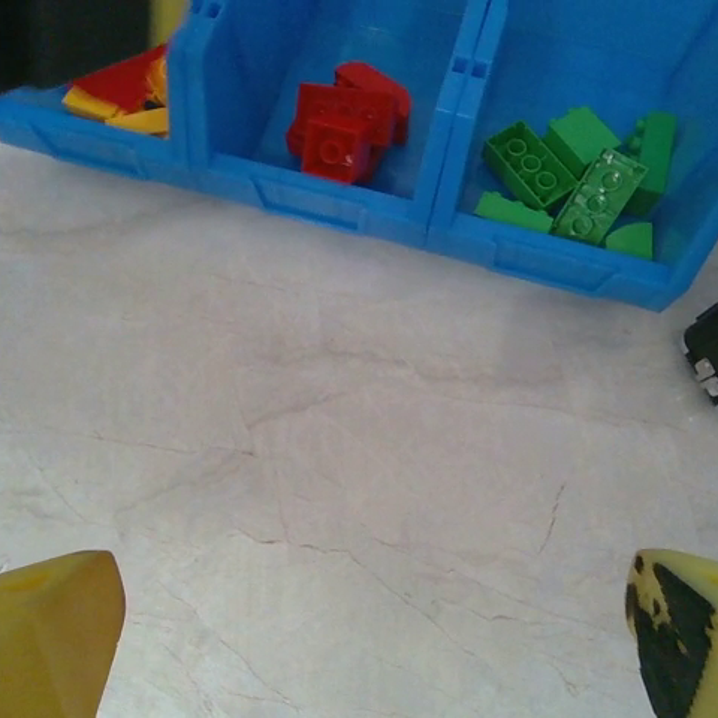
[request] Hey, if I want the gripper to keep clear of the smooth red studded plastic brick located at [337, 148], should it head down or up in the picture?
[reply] Down.
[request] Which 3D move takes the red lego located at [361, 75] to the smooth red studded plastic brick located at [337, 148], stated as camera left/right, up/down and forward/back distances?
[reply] Left 1.5 centimeters, down 6.2 centimeters, back 3.0 centimeters.
